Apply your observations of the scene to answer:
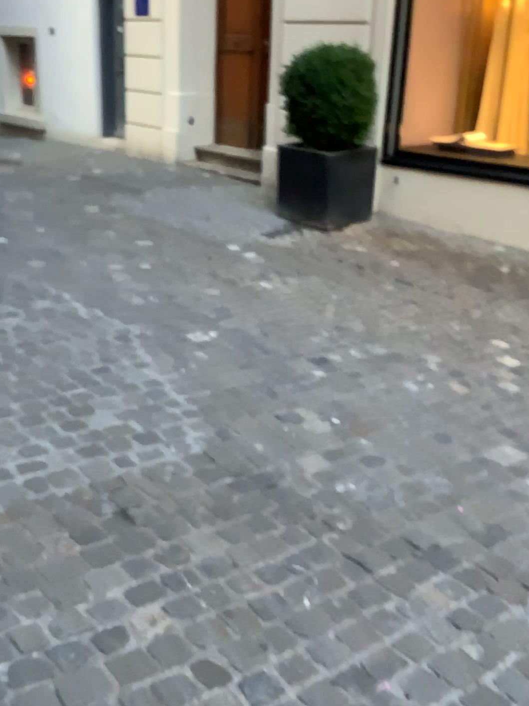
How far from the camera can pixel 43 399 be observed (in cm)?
307

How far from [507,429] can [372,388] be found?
602mm

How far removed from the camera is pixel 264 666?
74.0 inches

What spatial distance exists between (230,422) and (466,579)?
1.13 meters

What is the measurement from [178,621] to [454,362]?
249cm

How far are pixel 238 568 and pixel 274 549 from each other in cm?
15

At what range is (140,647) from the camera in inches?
74.2

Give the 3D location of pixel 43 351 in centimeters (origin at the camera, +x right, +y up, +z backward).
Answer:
(-97, 1, -353)

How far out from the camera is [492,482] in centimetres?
290

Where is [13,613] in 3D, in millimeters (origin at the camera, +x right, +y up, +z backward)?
(-594, -614, -1931)

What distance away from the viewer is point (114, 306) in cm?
423

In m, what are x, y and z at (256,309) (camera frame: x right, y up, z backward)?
(-0.04, 0.24, -4.46)

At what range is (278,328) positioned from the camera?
421cm

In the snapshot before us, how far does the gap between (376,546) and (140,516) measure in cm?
70

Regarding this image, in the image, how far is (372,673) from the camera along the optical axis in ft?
6.25

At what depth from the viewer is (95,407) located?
3.06 m

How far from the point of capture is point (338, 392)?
352 centimetres
